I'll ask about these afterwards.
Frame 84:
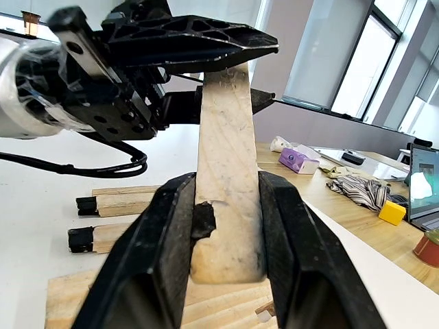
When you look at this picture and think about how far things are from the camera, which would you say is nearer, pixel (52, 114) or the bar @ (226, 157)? The bar @ (226, 157).
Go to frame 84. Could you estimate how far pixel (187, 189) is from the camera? ~82mm.
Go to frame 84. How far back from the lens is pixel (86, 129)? ~176mm.
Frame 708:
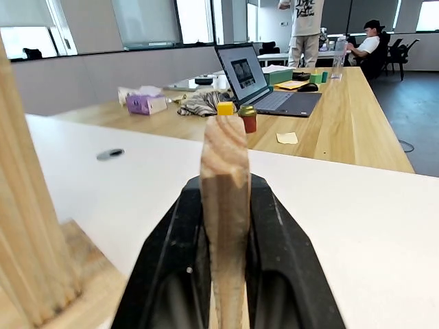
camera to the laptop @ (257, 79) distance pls ~949mm.
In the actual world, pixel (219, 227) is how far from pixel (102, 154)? ~534mm.
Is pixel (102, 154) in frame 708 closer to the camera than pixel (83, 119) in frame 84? No.
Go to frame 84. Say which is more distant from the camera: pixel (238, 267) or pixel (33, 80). Pixel (33, 80).
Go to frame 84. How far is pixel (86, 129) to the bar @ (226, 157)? ~141mm.
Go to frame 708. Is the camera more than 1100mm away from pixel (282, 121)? No.
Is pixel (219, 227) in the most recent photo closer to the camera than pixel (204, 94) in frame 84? Yes.
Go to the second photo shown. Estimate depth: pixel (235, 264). ~71mm.
